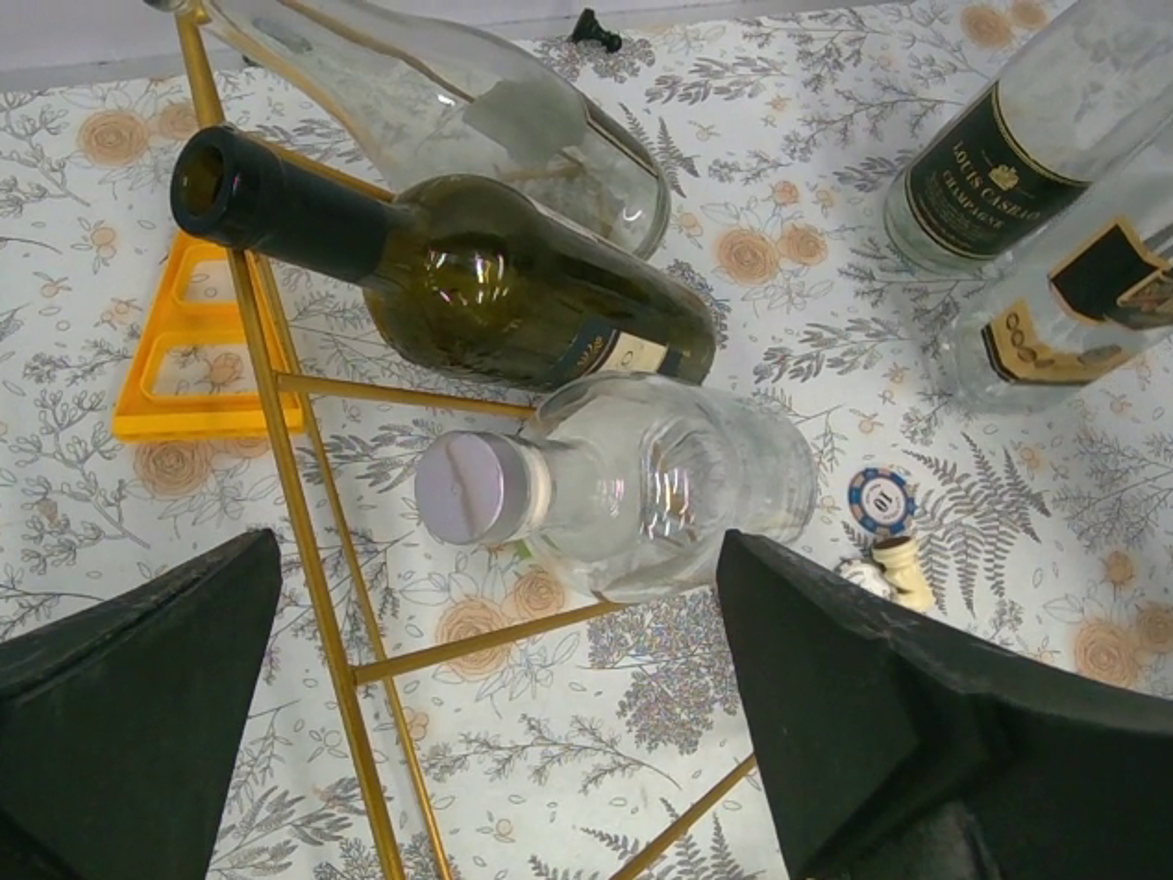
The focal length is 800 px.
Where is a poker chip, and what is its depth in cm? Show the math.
Pixel: (881, 503)
Edge pixels: (881, 468), (881, 537)
Size in the image = 537 - 468 = 69 px
True size ≈ 4.1 cm
Distance from the camera = focal length × true size / size in the image = 800 × 4.1 / 69 = 47.5 cm
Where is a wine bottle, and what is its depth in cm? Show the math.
Pixel: (511, 300)
Edge pixels: (423, 365), (461, 176)
Size in the image = √((461 - 423)² + (365 - 176)²) = 193 px
True size ≈ 6.7 cm
Distance from the camera = focal length × true size / size in the image = 800 × 6.7 / 193 = 27.8 cm
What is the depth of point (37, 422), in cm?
41.3
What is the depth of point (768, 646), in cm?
12.2
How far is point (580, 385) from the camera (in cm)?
30.9
